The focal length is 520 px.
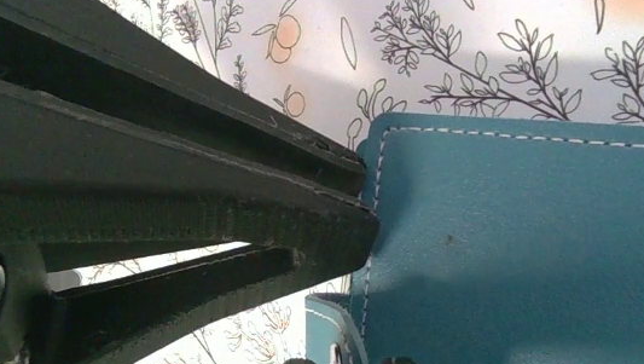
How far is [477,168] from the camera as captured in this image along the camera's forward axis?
91 mm

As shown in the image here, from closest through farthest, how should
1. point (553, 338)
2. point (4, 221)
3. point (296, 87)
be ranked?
point (4, 221), point (553, 338), point (296, 87)

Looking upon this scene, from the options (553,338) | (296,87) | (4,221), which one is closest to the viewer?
(4,221)

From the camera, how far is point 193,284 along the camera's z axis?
0.10 metres

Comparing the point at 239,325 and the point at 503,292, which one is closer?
the point at 503,292

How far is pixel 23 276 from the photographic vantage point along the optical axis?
0.08 m

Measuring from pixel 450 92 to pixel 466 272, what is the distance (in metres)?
0.04

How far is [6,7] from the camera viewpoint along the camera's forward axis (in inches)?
3.08

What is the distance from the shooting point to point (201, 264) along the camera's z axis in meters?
0.10

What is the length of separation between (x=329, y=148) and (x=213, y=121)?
0.02 metres

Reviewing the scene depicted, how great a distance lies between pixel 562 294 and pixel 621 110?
0.04m

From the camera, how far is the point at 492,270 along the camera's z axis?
90 mm

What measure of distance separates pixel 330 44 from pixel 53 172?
0.09 m

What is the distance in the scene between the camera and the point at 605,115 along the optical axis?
0.321ft

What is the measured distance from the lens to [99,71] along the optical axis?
8.4 centimetres

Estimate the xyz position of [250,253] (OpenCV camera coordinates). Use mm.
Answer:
(-13, 14, 100)

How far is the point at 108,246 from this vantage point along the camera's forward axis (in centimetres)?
10.5

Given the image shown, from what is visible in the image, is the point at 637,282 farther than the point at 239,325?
No

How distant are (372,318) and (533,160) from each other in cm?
4.4

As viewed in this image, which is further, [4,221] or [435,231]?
[435,231]

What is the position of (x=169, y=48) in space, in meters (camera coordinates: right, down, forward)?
(-0.026, -0.023, 0.093)

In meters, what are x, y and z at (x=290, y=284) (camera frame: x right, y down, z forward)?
(-0.006, 0.020, 0.099)
